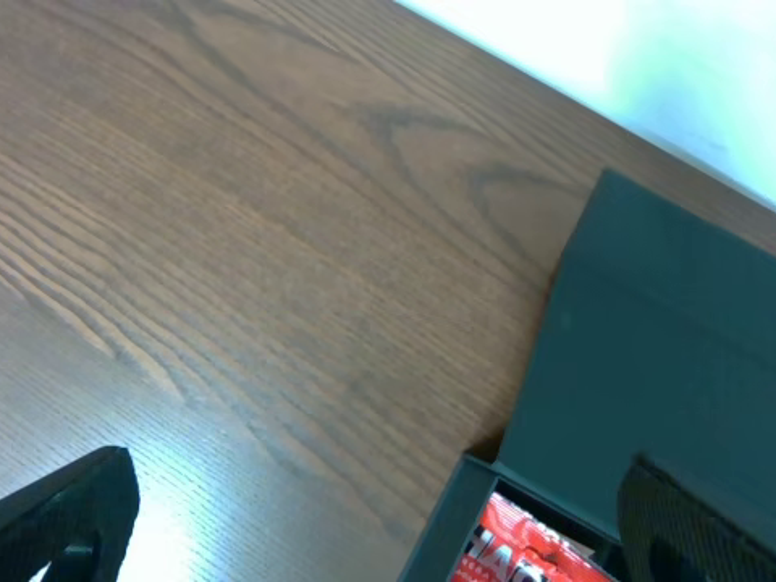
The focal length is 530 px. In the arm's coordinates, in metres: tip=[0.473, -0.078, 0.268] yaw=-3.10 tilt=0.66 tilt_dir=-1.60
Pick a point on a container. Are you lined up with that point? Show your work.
Container: pixel (694, 356)
Going straight down, the gripper lands at: (348, 421)
Gap right in the picture ~ 0.241 m
Gap up in the picture ~ 0.046 m
Picture right, in the arm's axes = (cos(yaw), sin(yaw)) = (cos(-3.10), sin(-3.10)) = (-0.999, -0.042)
Picture up, in the arm's axes = (-sin(yaw), cos(yaw)) = (0.042, -0.999)
Move = gap right * picture right + gap up * picture up = 0.241 * (-0.999, -0.042) + 0.046 * (0.042, -0.999) = (-0.239, -0.056) m
Goal = tip + move = (0.473, -0.078) + (-0.239, -0.056) = (0.234, -0.134) m
Length of the move = sqrt((-0.239)**2 + (-0.056)**2) = 0.245 m
Lined up (within 0.02 m)? 0.245 >= 0.02, so no
